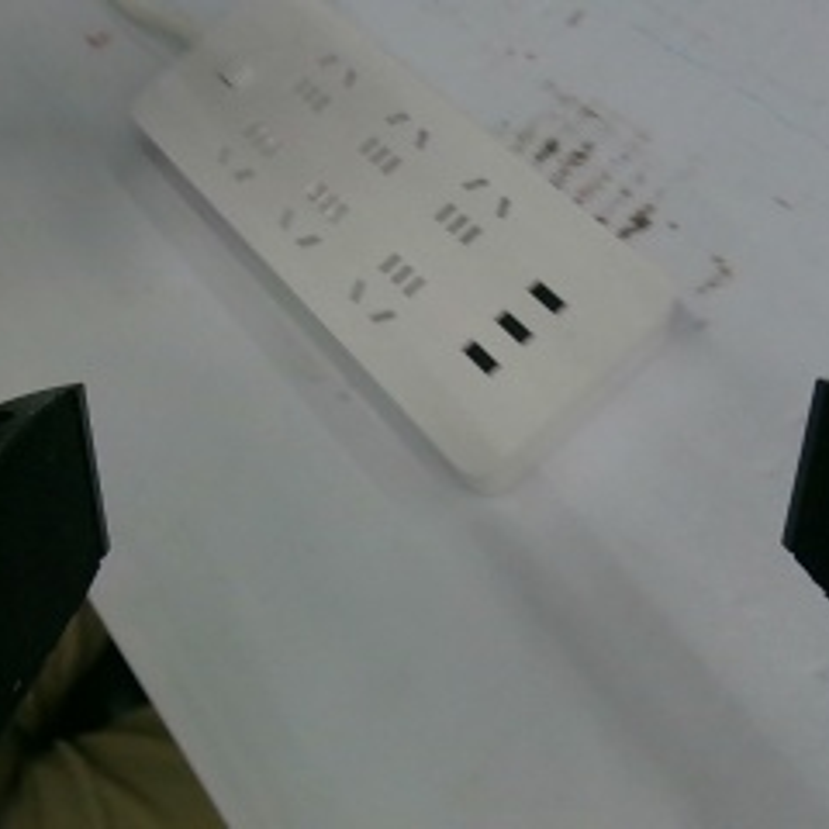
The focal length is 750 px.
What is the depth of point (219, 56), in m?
0.30
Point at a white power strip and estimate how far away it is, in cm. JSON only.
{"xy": [485, 298], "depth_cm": 23.8}
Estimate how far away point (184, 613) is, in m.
0.27
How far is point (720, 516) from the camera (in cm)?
22.8
